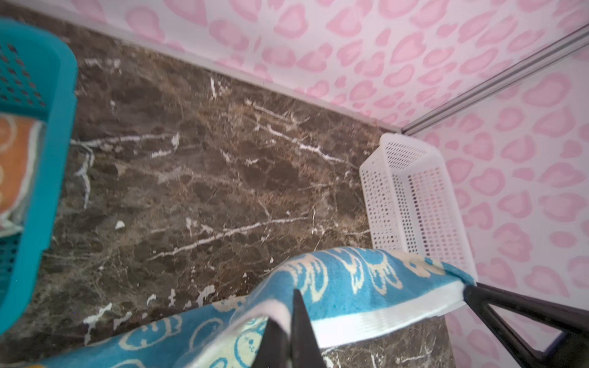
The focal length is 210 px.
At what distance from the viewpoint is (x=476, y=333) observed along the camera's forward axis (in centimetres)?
56.7

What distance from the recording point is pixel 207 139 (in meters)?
0.372

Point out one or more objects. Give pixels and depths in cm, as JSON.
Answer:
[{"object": "teal basket", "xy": [54, 127], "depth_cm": 19.3}]

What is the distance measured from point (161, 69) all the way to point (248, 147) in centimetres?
19.4

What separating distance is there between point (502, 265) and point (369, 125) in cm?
48.2

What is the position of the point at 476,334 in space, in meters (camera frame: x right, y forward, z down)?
(0.523, 0.566, 0.386)

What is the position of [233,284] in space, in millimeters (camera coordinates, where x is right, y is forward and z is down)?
(-85, 328, 149)

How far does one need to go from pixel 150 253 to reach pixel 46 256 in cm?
10.3

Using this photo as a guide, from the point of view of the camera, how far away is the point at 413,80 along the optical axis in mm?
537

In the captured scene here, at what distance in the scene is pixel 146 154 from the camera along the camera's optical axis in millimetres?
318

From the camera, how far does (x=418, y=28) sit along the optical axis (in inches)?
16.17

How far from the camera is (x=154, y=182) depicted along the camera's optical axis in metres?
0.314

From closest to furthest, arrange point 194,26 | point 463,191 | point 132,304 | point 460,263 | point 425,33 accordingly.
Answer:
point 132,304
point 194,26
point 425,33
point 460,263
point 463,191

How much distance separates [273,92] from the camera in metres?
0.476

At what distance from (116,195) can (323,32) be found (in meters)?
0.441

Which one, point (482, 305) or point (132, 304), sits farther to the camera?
point (132, 304)

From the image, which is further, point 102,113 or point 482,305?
point 102,113

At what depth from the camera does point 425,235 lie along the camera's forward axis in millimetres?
575
